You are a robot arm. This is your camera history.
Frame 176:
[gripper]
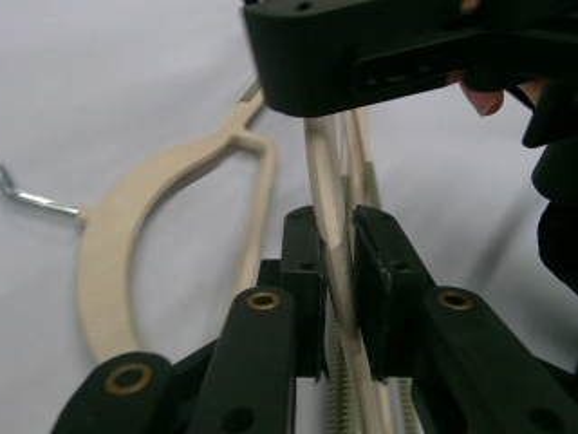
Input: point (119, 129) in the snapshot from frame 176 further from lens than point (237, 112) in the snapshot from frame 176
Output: No.
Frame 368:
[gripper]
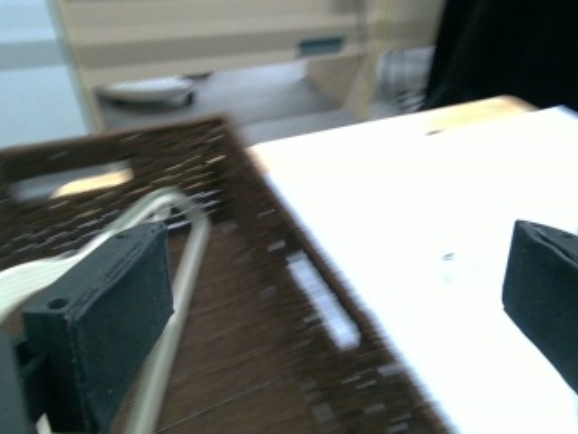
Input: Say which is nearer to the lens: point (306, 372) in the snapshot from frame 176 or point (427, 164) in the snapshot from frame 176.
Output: point (306, 372) in the snapshot from frame 176
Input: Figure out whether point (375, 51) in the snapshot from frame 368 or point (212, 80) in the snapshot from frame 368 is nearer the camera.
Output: point (375, 51) in the snapshot from frame 368
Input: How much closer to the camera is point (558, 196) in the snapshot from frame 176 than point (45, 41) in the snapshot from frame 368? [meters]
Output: 0.985
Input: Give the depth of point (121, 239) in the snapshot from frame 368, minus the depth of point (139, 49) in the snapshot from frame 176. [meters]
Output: -0.155
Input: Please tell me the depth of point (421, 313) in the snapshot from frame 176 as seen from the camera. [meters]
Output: 0.072
